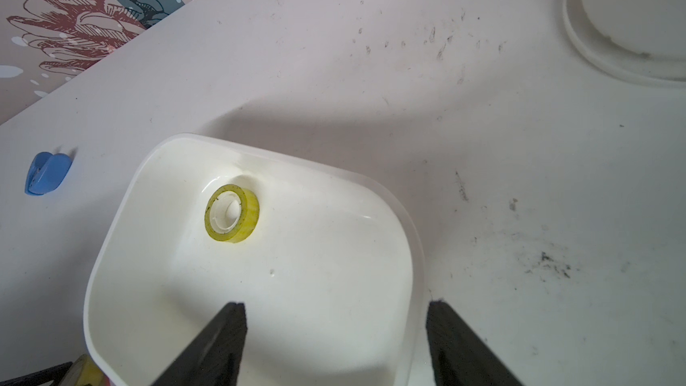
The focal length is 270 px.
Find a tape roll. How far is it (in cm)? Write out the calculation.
Position in the image: (231, 216)
Opposite edges: (206, 206), (256, 223)
Size in pixels = √((256 - 206)² + (223 - 206)²) = 53 px
Physical size ≈ 5.1 cm
Depth = focal length · physical size / size in pixels = 270 · 5.1 / 53 = 26.0 cm
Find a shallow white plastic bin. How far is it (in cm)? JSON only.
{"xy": [325, 271], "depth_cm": 21.5}
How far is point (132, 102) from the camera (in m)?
0.39
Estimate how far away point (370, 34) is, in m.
0.27
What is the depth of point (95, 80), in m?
0.45
